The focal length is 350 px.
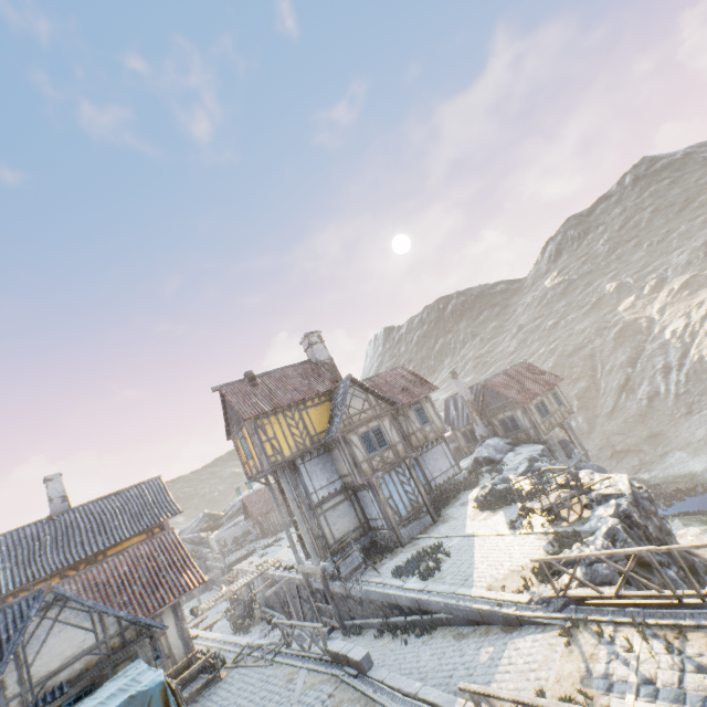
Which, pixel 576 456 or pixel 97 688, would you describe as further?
pixel 576 456

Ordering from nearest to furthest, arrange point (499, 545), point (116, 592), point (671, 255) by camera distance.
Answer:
point (499, 545), point (116, 592), point (671, 255)

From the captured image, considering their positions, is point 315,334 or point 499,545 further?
point 315,334

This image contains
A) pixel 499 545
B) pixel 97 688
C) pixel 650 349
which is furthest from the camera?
pixel 650 349

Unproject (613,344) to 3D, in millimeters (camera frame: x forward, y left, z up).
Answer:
(57062, -41994, 1516)

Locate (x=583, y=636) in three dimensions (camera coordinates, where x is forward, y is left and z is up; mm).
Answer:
(8039, -5238, -6444)

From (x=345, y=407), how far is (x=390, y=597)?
31.5 ft

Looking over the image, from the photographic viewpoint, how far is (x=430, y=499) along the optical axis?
2320 centimetres

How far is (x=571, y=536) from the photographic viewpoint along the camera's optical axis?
39.9 feet

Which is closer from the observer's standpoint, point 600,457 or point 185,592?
point 185,592

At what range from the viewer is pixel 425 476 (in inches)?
945

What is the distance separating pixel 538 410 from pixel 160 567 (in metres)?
28.3

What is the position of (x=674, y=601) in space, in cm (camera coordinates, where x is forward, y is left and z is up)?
(771, -700, -541)

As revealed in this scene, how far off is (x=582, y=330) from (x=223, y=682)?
75783mm

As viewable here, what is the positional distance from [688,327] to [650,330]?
693cm

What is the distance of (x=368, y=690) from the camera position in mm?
9711

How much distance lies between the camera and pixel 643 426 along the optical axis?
41031 mm

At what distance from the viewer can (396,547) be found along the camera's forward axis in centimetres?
1961

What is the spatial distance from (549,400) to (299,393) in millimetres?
22132

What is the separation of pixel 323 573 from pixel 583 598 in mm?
13910

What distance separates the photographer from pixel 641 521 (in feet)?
39.7

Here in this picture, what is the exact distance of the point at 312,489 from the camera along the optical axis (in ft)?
68.7

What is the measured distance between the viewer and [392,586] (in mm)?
15133
